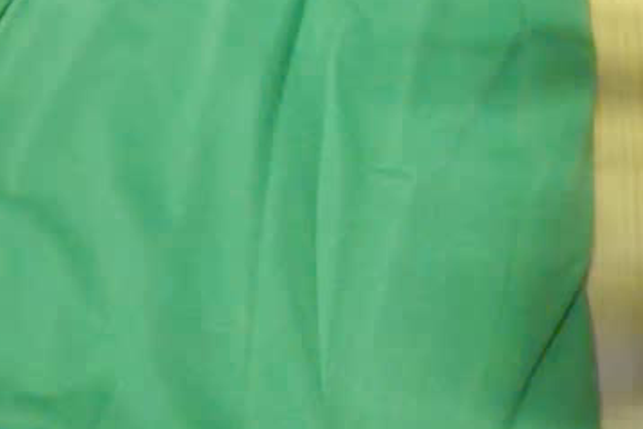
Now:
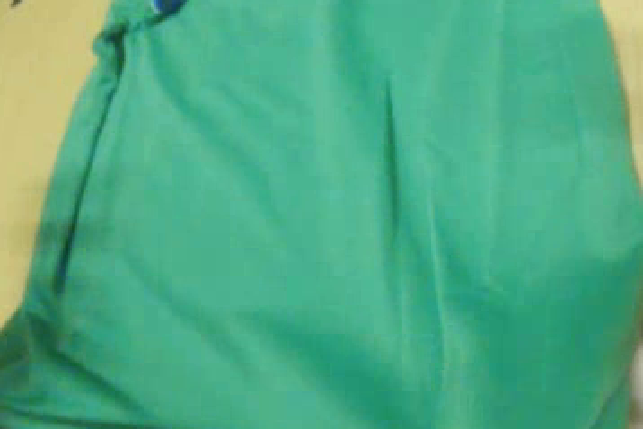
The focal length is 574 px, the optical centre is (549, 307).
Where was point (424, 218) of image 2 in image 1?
[324, 83]
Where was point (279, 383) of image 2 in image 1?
[109, 294]
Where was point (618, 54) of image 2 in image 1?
out of view
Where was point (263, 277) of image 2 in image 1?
[116, 160]
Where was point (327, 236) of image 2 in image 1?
[201, 107]
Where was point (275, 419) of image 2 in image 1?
[100, 343]
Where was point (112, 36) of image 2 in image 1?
out of view
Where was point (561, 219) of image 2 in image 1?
[499, 88]
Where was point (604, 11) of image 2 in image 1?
out of view
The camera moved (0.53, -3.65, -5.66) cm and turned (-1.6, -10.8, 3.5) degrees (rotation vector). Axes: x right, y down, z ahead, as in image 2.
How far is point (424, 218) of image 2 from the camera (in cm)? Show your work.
In image 1: (324, 83)
Lens distortion: too large to triangulate
Estimated depth ≈ 21.0 cm
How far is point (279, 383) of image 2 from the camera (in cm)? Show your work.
In image 1: (109, 294)
Lens distortion: too large to triangulate
Estimated depth ≈ 21.4 cm
